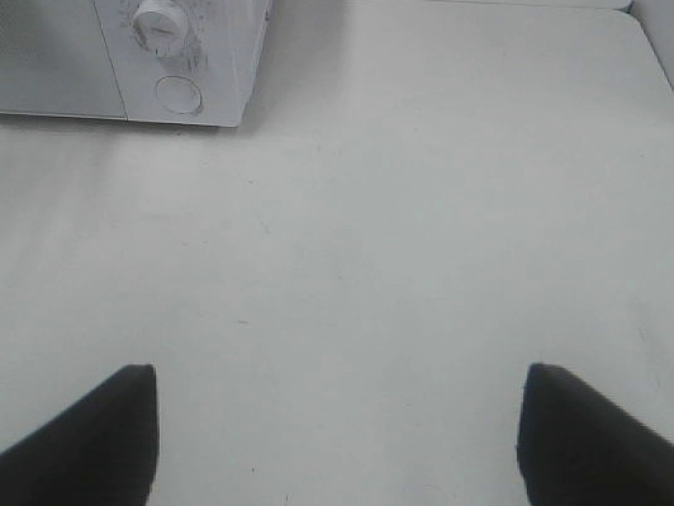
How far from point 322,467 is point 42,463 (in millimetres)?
296

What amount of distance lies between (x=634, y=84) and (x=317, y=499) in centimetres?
48.5

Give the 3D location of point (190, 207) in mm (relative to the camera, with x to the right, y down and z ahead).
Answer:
(-112, -35, 485)

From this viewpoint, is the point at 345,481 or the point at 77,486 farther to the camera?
the point at 345,481

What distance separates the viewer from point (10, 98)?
1.670ft

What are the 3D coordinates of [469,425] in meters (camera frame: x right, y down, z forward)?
(0.079, 0.102, 0.378)

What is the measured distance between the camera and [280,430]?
1.225 feet

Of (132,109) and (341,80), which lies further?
(341,80)

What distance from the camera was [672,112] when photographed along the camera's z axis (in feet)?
1.890

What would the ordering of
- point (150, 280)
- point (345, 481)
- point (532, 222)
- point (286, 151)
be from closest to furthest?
point (345, 481), point (150, 280), point (532, 222), point (286, 151)

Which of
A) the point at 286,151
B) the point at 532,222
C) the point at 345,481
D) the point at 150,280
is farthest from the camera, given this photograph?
the point at 286,151

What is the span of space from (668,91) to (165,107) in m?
0.458

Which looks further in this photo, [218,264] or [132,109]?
[132,109]

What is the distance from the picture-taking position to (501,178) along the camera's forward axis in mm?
515

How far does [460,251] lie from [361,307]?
0.294 ft

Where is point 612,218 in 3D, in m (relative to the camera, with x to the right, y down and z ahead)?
(0.213, -0.026, 0.489)

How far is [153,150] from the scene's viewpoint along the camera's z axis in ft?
1.720

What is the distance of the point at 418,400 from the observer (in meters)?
0.388

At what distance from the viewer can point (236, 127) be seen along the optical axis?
0.544m

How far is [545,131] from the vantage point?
0.554 metres

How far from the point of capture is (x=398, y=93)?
1.908 ft

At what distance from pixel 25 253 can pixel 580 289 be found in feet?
1.288

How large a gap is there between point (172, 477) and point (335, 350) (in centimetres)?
12.1
